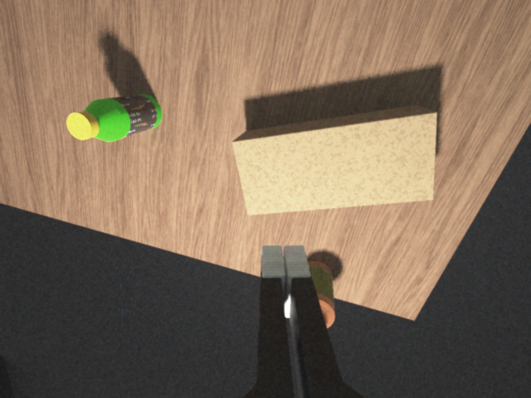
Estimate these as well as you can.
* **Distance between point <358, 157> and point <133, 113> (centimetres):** 29.6
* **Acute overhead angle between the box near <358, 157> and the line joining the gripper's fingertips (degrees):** 10
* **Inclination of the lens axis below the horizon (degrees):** 65
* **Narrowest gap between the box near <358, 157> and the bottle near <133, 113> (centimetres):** 13.7
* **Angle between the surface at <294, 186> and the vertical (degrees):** 90
